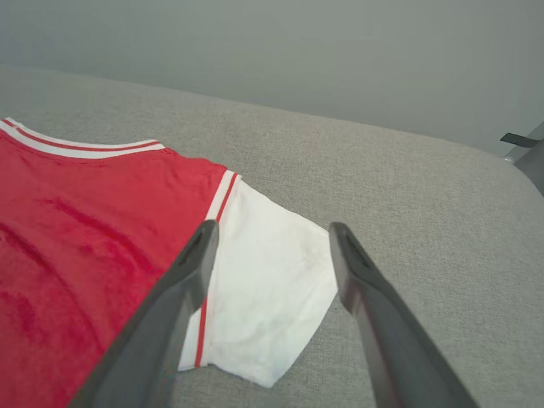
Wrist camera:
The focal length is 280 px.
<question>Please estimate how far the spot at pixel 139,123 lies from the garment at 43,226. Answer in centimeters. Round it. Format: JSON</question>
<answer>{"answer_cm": 14}</answer>
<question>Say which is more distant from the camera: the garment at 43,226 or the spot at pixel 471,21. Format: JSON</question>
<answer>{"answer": "spot at pixel 471,21"}</answer>
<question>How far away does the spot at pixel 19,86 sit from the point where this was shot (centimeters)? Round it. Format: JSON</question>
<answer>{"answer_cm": 29}</answer>
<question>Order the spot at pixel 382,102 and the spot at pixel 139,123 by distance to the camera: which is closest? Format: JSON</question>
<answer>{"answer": "spot at pixel 139,123"}</answer>
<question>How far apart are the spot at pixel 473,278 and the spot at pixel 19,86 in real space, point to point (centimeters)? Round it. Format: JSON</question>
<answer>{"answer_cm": 50}</answer>
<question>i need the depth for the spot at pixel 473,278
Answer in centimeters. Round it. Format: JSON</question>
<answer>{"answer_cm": 24}</answer>
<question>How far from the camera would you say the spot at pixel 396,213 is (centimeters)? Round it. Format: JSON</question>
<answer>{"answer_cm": 27}</answer>
